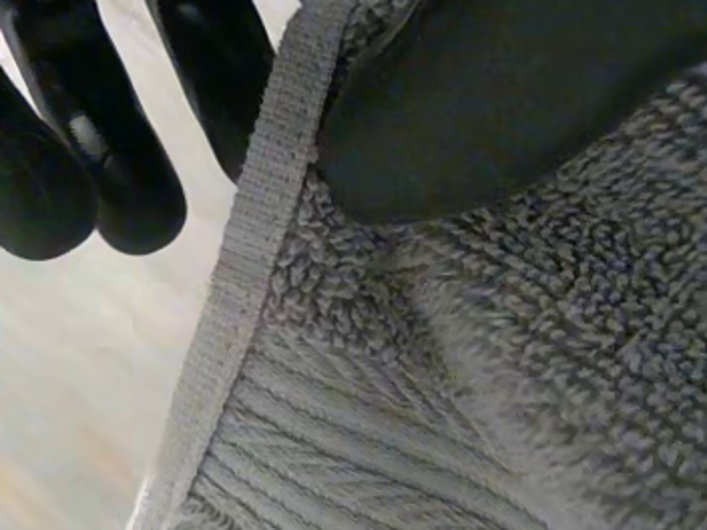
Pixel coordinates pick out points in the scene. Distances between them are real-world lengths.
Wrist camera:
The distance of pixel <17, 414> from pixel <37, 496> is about 54 mm.
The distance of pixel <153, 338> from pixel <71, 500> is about 115 mm.
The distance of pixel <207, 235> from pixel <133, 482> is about 172 mm.
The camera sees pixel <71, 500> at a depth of 480 mm.
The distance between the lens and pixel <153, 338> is 516 mm.
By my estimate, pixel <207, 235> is 542 mm from the camera.
